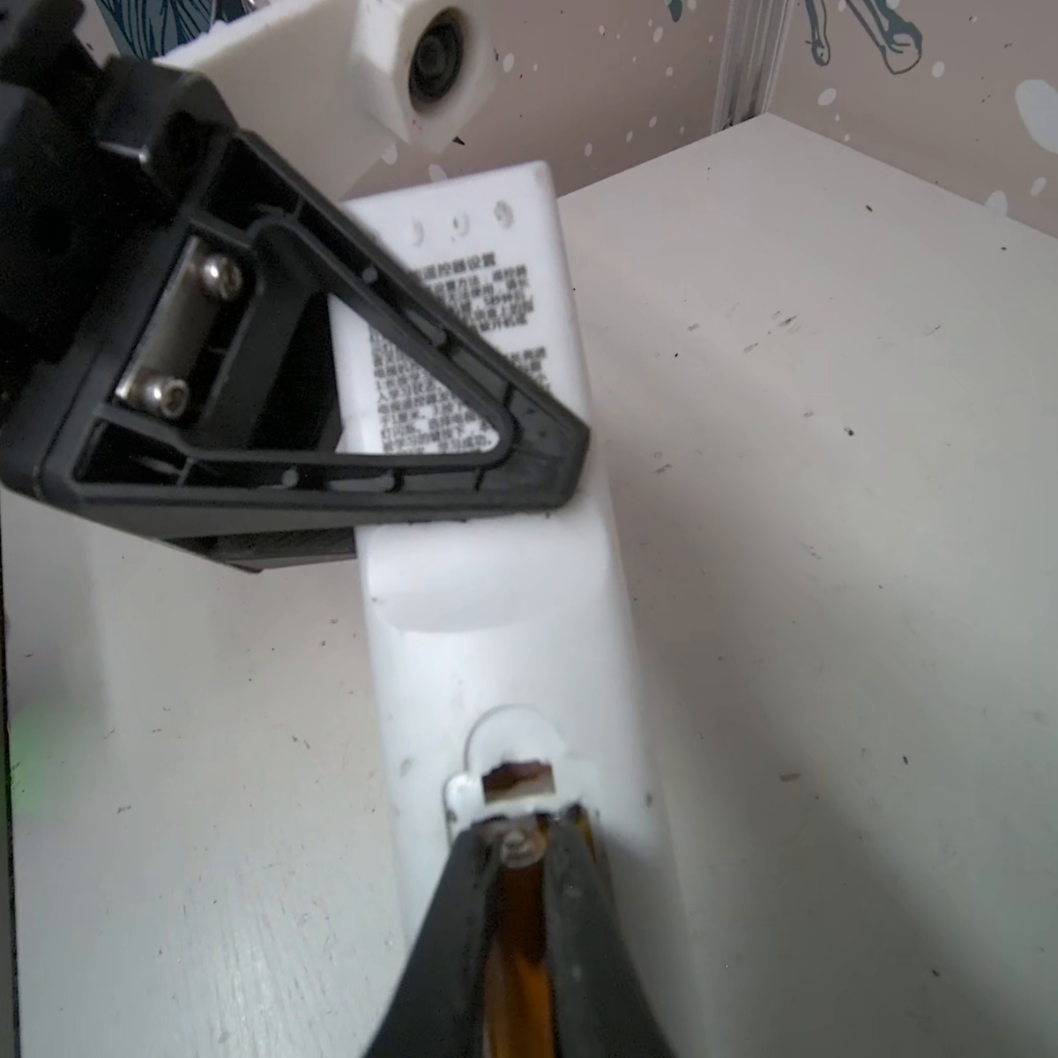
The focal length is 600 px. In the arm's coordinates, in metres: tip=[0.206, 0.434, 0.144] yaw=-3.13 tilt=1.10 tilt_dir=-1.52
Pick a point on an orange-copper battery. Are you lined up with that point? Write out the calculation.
Orange-copper battery: pixel (516, 971)
Spot straight below the gripper: (513, 859)
Error right in the picture: about 0.001 m
Error up in the picture: about -0.014 m
Picture right, in the arm's axes = (cos(yaw), sin(yaw)) = (cos(-3.13), sin(-3.13)) = (-1.000, -0.012)
Picture up, in the arm's axes = (-sin(yaw), cos(yaw)) = (0.012, -1.000)
Move = error right * picture right + error up * picture up = 0.001 * (-1.000, -0.012) + (-0.014) * (0.012, -1.000) = (-0.001, 0.014) m
Target = tip + move = (0.206, 0.434) + (-0.001, 0.014) = (0.205, 0.448) m
Distance to move = sqrt((-0.001)^2 + 0.014^2) = 0.014 m
Lined up (within 0.02 m)? 0.014 < 0.02, so yes
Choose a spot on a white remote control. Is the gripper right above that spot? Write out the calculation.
White remote control: pixel (492, 588)
Spot straight below the gripper: (513, 859)
Error right in the picture: about -0.003 m
Error up in the picture: about 0.036 m
Picture right, in the arm's axes = (cos(yaw), sin(yaw)) = (cos(-3.13), sin(-3.13)) = (-1.000, -0.012)
Picture up, in the arm's axes = (-sin(yaw), cos(yaw)) = (0.012, -1.000)
Move = error right * picture right + error up * picture up = -0.003 * (-1.000, -0.012) + 0.036 * (0.012, -1.000) = (0.003, -0.036) m
Target = tip + move = (0.206, 0.434) + (0.003, -0.036) = (0.209, 0.398) m
Distance to move = sqrt(0.003^2 + (-0.036)^2) = 0.036 m
Lined up (within 0.02 m)? 0.036 >= 0.02, so no
